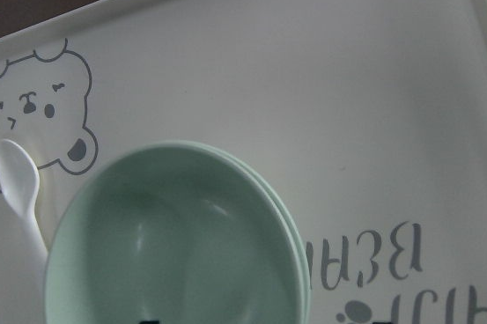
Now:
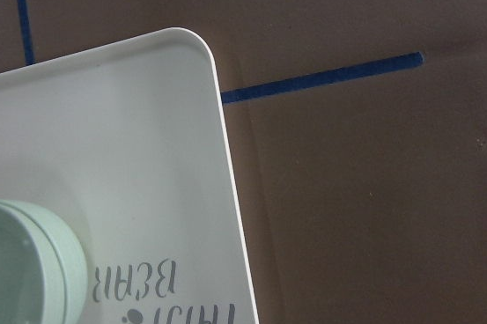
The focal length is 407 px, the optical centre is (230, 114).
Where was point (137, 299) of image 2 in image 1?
[360, 286]
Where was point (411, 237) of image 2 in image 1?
out of view
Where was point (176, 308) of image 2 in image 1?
[427, 293]
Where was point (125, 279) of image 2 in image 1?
[337, 258]
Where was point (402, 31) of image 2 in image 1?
out of view
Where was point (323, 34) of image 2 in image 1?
out of view
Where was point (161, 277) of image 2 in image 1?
[398, 250]
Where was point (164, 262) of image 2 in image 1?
[400, 227]
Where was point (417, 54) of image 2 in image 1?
out of view
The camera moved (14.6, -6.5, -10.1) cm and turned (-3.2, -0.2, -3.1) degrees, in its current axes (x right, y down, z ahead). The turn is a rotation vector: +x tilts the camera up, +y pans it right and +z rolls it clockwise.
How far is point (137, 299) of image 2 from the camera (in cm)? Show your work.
In image 1: (360, 286)
Lens distortion: small
Without the rotation = (360, 286) rotated by (3.2, 0.2, 3.1) degrees = (350, 267)
Disparity in x = 350 - 137 = 213 px
Pixels from centre = 350 - 230 = 120 px
Depth = (focal length * move right - pixels from centre * move ahead) / disparity = (407 * 14.6 - 120 * (-10.1)) / 213 = (5942.2 - (-1212)) / 213 = 7154.2 / 213 = 33.6 cm
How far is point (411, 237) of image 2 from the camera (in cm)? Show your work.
In image 1: out of view, so can't triangulate
Estimated depth ~ 28.2 cm
